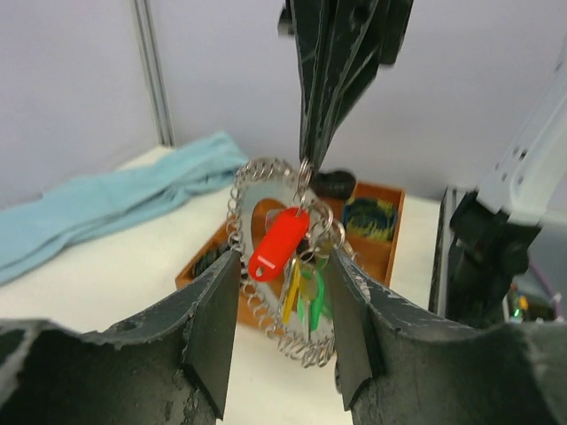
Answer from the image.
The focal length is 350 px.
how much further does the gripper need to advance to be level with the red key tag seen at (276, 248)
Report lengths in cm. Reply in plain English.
Looking down the gripper's axis, the fingertips are behind the red key tag seen at (276, 248) by 2.8 centimeters.

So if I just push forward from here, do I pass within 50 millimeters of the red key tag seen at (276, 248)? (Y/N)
Y.

